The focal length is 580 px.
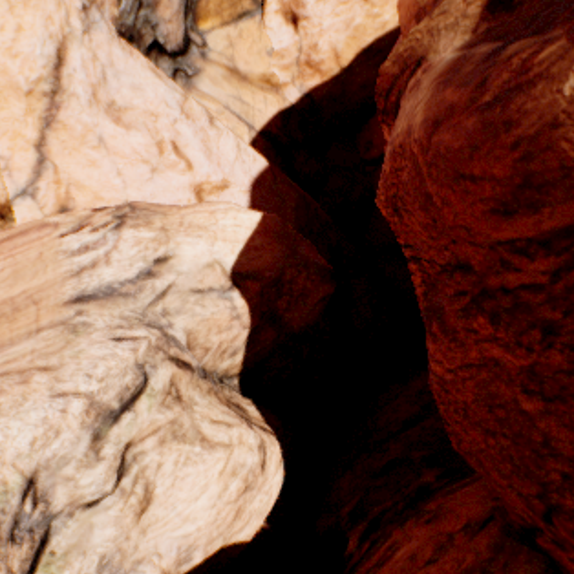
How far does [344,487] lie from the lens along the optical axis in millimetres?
15117

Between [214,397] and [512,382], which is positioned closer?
[512,382]

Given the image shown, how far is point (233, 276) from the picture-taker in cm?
1159

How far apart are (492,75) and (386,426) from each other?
11950 mm

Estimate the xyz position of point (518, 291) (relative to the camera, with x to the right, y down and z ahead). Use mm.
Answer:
(2282, 62, 5687)

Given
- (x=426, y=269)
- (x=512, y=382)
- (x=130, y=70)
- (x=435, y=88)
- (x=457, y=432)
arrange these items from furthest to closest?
(x=130, y=70)
(x=426, y=269)
(x=457, y=432)
(x=435, y=88)
(x=512, y=382)

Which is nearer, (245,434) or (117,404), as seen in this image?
(117,404)

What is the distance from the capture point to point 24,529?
833 cm

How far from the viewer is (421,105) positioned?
729 cm

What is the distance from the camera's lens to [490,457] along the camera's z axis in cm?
693

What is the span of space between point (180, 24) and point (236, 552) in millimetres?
19779

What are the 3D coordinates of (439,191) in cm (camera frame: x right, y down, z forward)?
(165, -101, 632)

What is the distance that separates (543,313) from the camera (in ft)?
17.7

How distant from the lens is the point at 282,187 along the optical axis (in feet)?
55.4

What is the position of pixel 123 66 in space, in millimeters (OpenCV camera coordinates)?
(-4278, -5745, 16067)

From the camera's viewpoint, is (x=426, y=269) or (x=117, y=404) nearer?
(x=426, y=269)

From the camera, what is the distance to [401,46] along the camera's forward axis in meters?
9.91

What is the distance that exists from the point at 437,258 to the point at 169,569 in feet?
24.0

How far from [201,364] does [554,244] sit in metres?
8.15

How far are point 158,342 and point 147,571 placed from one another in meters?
3.94

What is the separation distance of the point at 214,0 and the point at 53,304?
1822cm

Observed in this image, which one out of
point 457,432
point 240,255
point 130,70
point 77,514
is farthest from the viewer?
point 130,70

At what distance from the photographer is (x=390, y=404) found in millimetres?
16487
